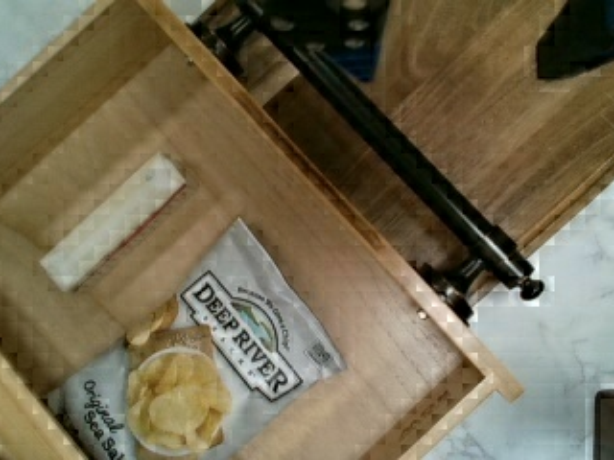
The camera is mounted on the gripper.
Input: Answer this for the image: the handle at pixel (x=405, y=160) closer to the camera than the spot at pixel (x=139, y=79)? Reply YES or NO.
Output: YES
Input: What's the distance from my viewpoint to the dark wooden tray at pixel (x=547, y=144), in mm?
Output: Close to 434 mm.
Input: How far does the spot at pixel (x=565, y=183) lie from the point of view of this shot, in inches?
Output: Around 16.9 in.
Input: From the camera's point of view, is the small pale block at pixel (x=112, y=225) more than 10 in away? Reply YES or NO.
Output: YES
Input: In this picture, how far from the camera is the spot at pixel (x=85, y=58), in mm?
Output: Looks like 415 mm.
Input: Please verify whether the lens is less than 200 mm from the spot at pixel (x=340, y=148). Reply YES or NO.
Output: NO
